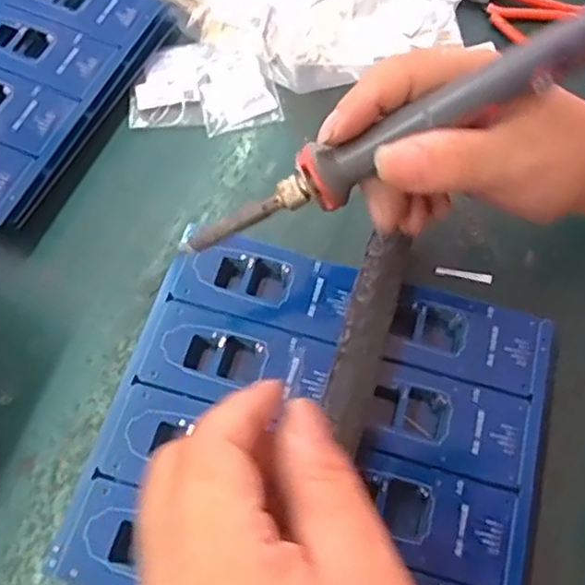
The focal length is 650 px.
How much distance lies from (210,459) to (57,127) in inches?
9.35

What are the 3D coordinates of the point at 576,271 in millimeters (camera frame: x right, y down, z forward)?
(160, -12, 355)

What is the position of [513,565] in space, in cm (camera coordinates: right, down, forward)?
(9.7, 11.5, 29.7)

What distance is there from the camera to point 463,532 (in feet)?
0.982

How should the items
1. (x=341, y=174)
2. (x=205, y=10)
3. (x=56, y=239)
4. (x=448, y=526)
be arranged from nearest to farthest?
(x=341, y=174), (x=448, y=526), (x=56, y=239), (x=205, y=10)

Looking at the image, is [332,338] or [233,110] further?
[233,110]

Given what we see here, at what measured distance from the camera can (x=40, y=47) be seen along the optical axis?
1.264 ft

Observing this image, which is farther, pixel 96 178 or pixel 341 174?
pixel 96 178

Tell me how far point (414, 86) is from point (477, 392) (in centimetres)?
15.3

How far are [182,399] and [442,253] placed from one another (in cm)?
15.4

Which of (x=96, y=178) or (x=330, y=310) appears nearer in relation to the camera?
(x=330, y=310)

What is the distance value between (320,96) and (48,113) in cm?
15.4

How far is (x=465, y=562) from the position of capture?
0.297m

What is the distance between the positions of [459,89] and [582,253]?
0.163 meters

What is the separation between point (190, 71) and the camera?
395 millimetres

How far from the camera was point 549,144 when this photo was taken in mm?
240

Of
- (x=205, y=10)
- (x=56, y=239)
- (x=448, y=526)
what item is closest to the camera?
(x=448, y=526)

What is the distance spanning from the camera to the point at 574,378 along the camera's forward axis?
14.72 inches

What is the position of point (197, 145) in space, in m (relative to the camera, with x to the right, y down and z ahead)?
(-0.055, -0.088, 0.386)

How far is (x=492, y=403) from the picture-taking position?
31.5cm

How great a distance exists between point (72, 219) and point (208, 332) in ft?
0.349

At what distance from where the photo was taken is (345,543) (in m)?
0.206

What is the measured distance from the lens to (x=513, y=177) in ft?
0.777
